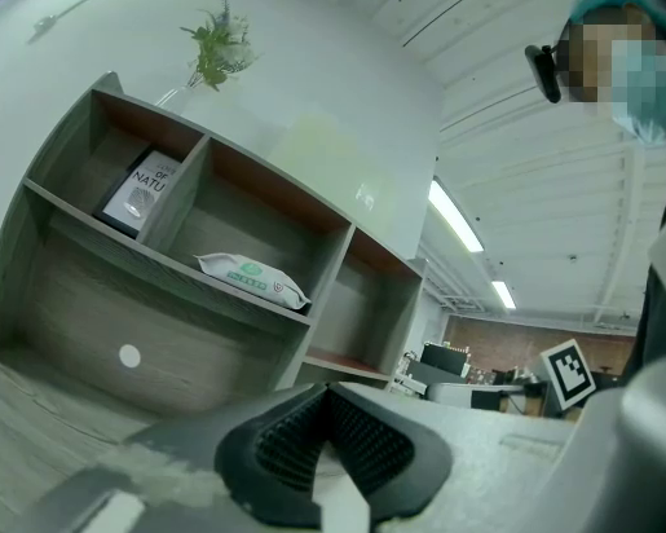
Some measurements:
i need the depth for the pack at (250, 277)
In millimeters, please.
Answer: around 302 millimeters
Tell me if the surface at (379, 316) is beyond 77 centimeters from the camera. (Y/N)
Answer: N
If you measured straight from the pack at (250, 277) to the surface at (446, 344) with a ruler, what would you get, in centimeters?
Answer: around 273 centimeters
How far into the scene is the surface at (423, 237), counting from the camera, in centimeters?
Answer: around 295 centimeters
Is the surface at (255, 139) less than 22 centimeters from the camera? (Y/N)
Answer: N
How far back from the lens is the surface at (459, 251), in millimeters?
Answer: around 2865 millimeters
